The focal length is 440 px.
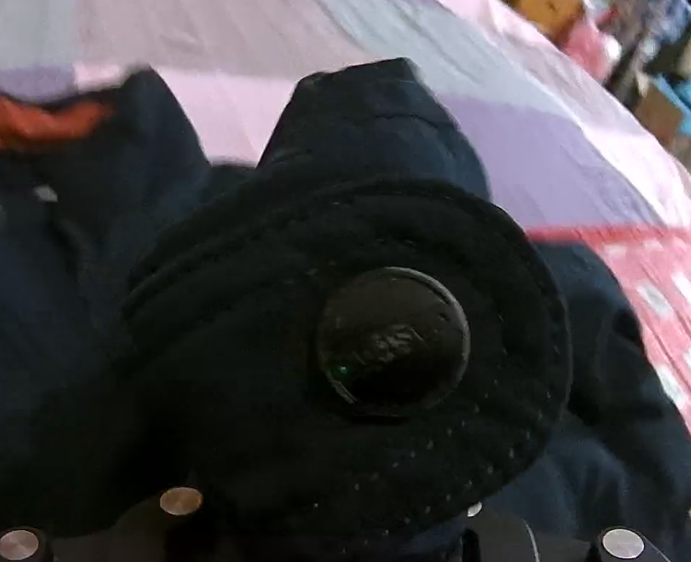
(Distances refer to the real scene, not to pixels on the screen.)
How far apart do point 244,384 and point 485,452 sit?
0.04m

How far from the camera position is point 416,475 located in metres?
0.07

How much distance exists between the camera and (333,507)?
0.07 meters

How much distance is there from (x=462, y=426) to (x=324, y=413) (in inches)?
0.94

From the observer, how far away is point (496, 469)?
0.07m

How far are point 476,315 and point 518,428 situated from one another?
2.1 cm

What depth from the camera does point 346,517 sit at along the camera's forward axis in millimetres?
69

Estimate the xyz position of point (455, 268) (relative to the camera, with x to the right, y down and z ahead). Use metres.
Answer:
(0.019, -0.002, 0.079)

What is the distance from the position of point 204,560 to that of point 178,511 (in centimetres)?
1.1

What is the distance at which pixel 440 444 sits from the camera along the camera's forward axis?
0.07m

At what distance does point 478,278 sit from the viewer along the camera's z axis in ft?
0.26

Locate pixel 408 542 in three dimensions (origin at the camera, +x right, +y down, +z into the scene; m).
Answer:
(0.011, 0.045, 0.068)

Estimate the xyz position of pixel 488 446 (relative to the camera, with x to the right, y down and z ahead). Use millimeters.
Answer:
(24, 28, 72)

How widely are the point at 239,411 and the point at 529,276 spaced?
0.189 ft

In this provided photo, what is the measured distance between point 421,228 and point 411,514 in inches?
1.93

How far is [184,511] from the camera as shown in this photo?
75 mm

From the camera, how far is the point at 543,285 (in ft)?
0.25

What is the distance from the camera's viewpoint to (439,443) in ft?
0.24
